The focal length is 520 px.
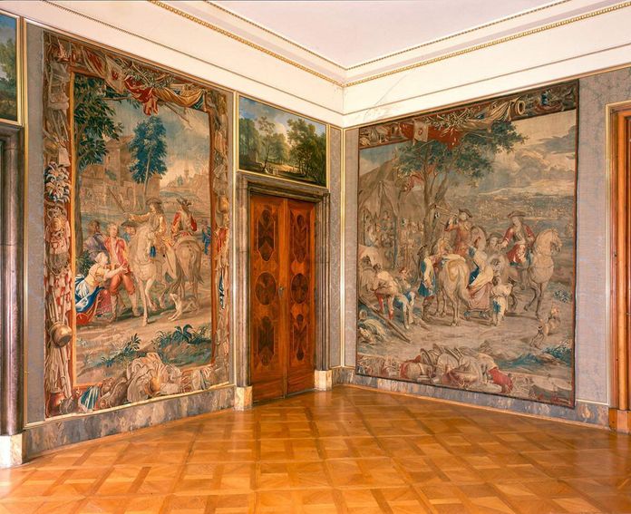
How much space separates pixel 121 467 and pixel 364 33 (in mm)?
5633

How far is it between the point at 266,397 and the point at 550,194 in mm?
4370

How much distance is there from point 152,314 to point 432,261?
3.70 metres

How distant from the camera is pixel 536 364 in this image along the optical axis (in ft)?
20.2

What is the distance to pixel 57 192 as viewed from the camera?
15.9 ft

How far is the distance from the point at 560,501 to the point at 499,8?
5216mm

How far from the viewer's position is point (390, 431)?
5.55 metres

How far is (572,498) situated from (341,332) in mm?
4453

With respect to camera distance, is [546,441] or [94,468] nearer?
[94,468]

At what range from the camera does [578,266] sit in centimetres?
591

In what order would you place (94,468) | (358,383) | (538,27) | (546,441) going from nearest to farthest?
(94,468), (546,441), (538,27), (358,383)

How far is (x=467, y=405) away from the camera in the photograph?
6.66 metres

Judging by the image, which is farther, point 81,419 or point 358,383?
point 358,383

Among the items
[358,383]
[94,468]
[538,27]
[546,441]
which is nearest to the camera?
[94,468]

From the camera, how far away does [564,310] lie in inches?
236

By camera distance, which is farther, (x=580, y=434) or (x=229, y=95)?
(x=229, y=95)

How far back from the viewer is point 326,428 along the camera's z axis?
18.5 feet

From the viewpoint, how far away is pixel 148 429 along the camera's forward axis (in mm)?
5496

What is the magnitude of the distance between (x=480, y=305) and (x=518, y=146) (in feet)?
6.67

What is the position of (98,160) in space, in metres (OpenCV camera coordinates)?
(-2.17, -0.97, 5.18)

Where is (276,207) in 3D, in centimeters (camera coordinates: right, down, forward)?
(-54, -69, 715)

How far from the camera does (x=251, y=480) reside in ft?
13.6

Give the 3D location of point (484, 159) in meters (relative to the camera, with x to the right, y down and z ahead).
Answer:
(2.17, -1.26, 6.68)
